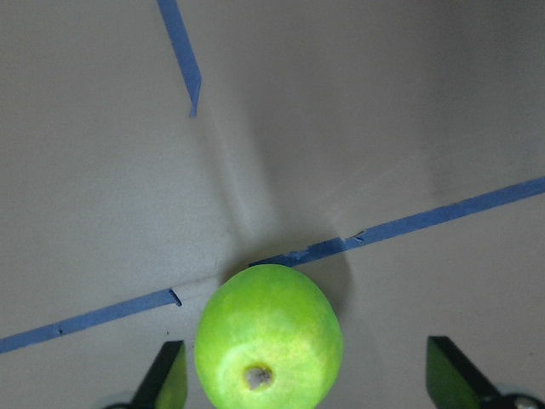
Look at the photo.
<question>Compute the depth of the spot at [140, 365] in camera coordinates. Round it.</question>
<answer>26 centimeters</answer>
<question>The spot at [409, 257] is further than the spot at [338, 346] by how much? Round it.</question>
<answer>4 centimeters</answer>
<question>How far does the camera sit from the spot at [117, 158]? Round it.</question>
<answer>23 centimeters</answer>
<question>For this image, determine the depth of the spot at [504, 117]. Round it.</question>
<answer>22 centimeters</answer>
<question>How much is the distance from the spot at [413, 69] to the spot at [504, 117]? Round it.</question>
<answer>6 centimeters</answer>
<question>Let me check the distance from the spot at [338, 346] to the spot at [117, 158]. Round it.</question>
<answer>16 centimeters</answer>
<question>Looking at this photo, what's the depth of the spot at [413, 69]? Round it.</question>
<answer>22 centimeters</answer>
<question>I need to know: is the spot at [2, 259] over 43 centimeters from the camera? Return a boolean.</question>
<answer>false</answer>
